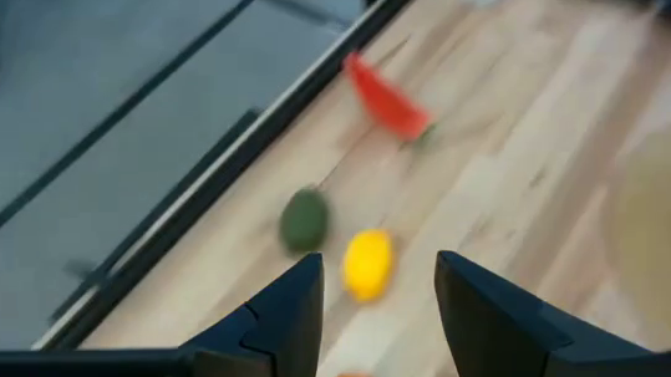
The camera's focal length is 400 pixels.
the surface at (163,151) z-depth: 174.1 cm.
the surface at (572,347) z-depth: 5.7 cm.
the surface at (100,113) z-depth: 193.7 cm.
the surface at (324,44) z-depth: 190.1 cm.
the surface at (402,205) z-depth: 46.1 cm.
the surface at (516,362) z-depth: 6.5 cm.
